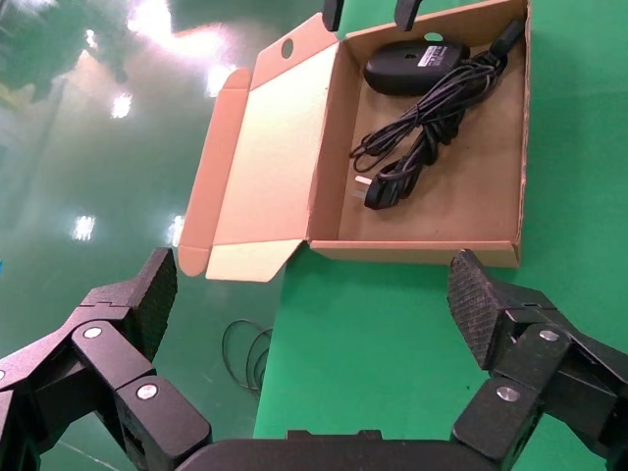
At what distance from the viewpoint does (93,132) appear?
1972 mm

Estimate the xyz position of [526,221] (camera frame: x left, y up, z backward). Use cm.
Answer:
(-18.0, 1.2, -37.5)

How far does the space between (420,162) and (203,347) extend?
3.737ft

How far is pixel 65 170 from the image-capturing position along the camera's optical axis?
197.6 cm

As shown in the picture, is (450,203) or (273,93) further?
(273,93)

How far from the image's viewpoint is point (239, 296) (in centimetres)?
135.5

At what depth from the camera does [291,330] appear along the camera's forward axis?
445 mm

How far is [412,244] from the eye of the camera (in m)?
0.375

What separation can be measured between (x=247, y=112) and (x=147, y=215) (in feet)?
4.018

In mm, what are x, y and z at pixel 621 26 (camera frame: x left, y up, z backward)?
(-265, 180, -386)

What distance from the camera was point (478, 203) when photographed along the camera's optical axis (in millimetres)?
395

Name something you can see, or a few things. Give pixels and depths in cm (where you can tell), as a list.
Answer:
- power cord (419, 129)
- thin coiled cable (247, 354)
- mouse (413, 67): 42.4 cm

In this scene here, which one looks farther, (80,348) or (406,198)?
(406,198)

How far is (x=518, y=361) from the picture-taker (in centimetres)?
9.9

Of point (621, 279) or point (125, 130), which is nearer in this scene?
point (621, 279)

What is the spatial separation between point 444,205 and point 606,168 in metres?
0.128

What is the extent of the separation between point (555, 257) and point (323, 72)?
295 millimetres

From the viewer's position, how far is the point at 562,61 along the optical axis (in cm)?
40.0
